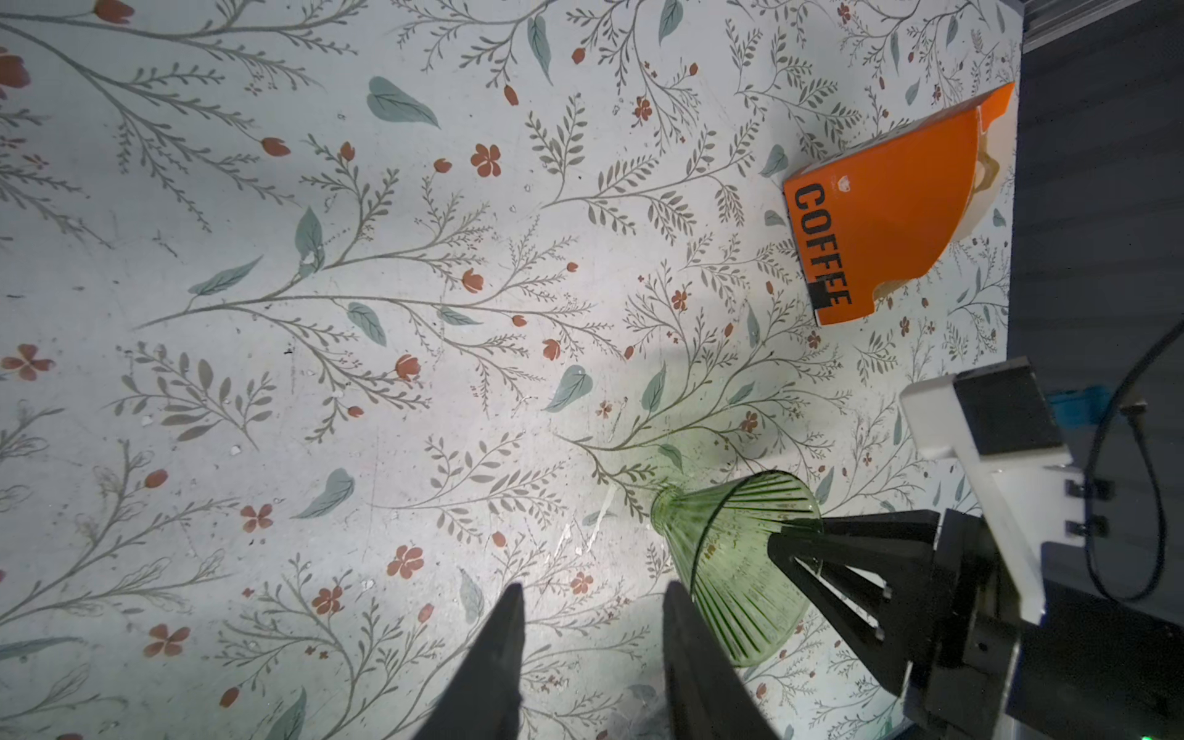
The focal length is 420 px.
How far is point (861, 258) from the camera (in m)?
0.29
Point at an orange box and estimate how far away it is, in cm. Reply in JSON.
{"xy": [882, 204], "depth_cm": 26.7}
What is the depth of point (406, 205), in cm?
20.6
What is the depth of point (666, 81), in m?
0.27
